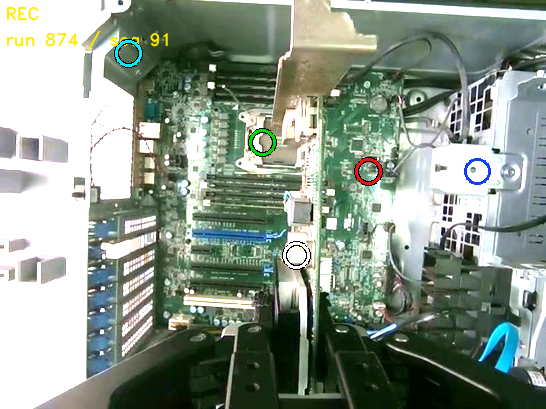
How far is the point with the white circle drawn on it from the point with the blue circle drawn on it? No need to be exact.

Taking depth into account, the point with the white circle drawn on it and the point with the blue circle drawn on it are 26 cm apart.

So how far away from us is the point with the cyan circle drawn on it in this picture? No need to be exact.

The camera is separated from the point with the cyan circle drawn on it by 30 cm.

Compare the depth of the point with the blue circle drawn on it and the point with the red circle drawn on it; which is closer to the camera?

Of the point with the blue circle drawn on it and the point with the red circle drawn on it, the camera is closer to the point with the blue circle drawn on it.

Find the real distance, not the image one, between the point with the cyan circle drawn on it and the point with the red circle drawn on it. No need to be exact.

The direct distance between the point with the cyan circle drawn on it and the point with the red circle drawn on it works out to 28 cm.

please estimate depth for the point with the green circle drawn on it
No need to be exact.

The point with the green circle drawn on it is at a depth of 40 cm.

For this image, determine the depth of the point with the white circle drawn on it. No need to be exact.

From the viewpoint of this photo, the point with the white circle drawn on it is 15 cm away.

